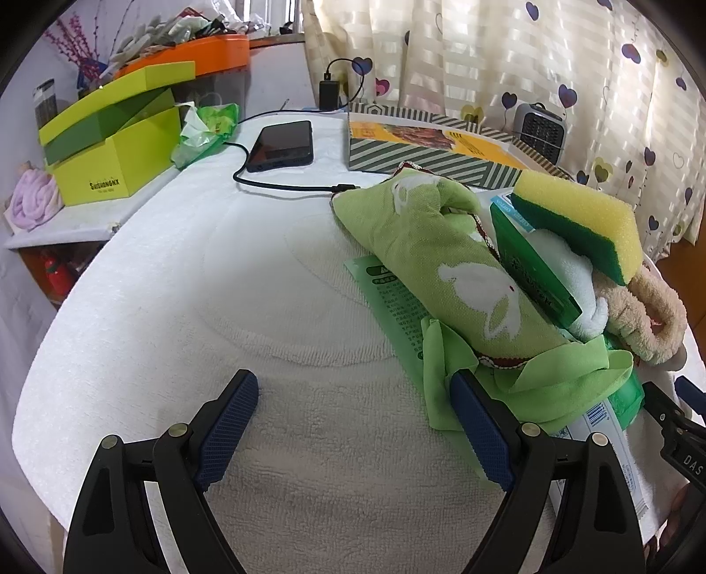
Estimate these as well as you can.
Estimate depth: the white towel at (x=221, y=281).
6.0 inches, roughly.
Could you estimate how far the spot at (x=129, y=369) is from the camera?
About 4.3 inches.
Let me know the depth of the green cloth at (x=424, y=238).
I'd say 4.6 inches.
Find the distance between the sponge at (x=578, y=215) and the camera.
I'd say 4.2 inches.
